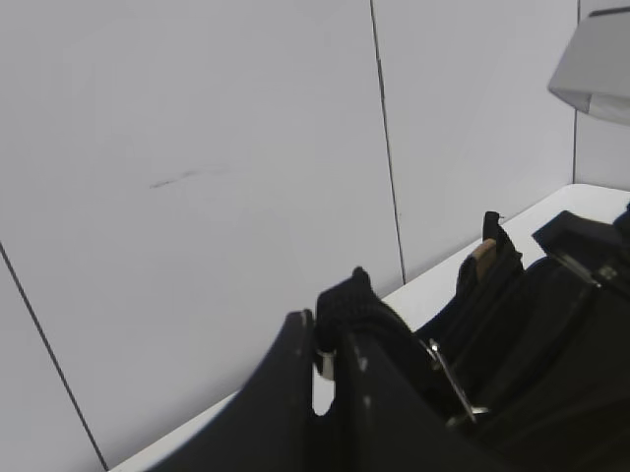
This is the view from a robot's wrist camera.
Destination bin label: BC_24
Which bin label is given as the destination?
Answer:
The destination bin label is BC_24.
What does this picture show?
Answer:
It shows dark, bulky shapes in front of a pale panelled wall, with part of a light-coloured object at the upper right edge.
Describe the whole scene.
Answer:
A pale, plain wall with thin dark vertical seams and a faint scuff mark fills most of the view. In the lower right is a mass of dark, bulky shapes with a few lighter details, in front of a light strip running along the bottom of the wall. Part of a pale object pokes in at the upper right edge.
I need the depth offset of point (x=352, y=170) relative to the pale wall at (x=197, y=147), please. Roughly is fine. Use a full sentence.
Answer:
Point (x=352, y=170) is farther from the camera than the pale wall at (x=197, y=147) by 5 inches.
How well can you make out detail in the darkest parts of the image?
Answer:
Poorly, they are nearly black.
